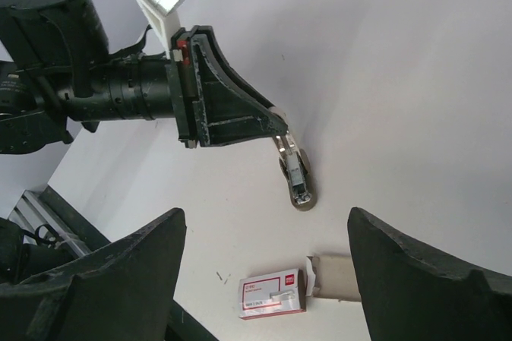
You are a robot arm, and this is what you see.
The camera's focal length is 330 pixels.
Relative to the jaws, the side-to-side position of the box near x=273, y=292 is 0.5 cm right.
The fingertips would come level with the box near x=273, y=292 after a forward move of 2.8 cm.
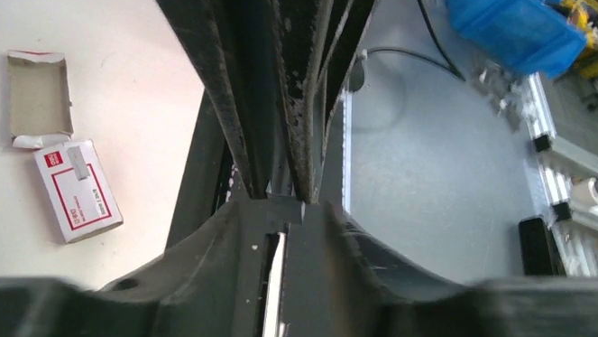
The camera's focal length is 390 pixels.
Relative to the jaws, the side-to-side position of the box near x=86, y=210 is 13.5 cm left.
The fingertips would come level with the box near x=86, y=210 after a forward move of 6.3 cm.
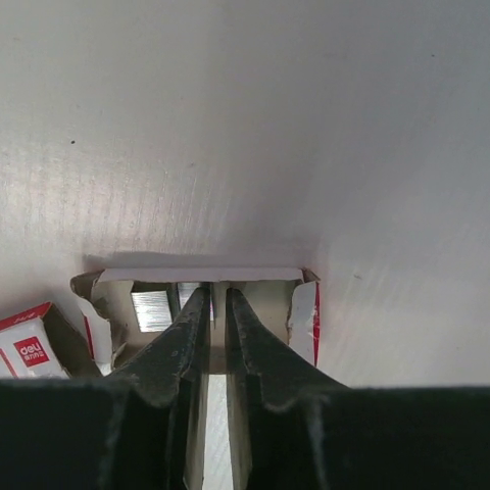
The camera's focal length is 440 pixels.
Relative to the jaws, the side-to-side position of the red label near x=30, y=349 is 6.3 cm left.
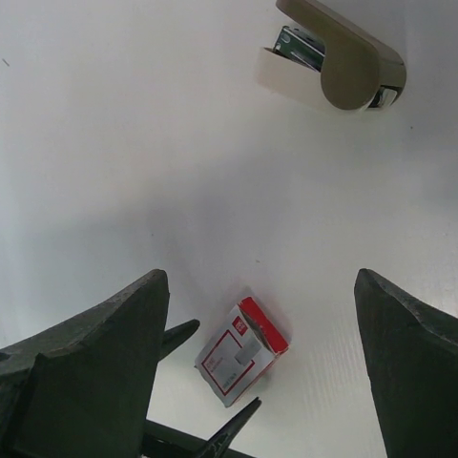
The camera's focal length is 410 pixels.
Relative to the jaws, the side-to-side position of the red label near x=238, y=323 is 1.5 cm left.
